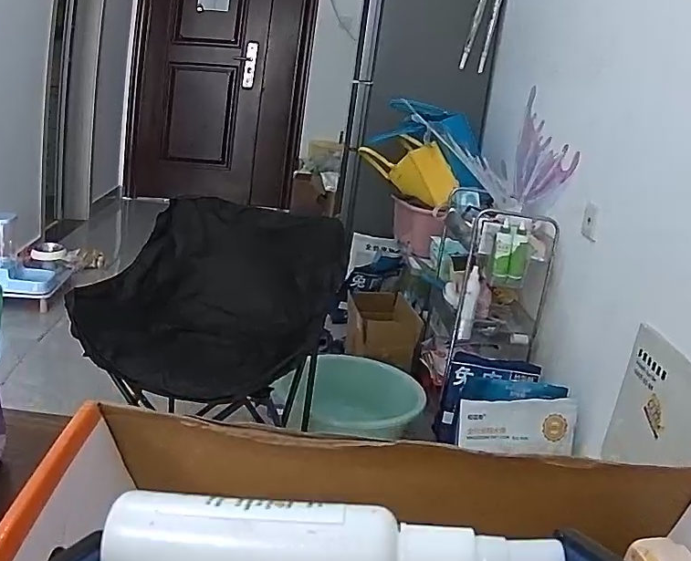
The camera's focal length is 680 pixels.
(1) In this picture, how far from the camera is the point at <207, 236>?
Solution: approx. 156 cm
(2) Distance, the open cardboard box seen at <414, 465> to the point at <622, 88>?
Solution: approx. 151 cm
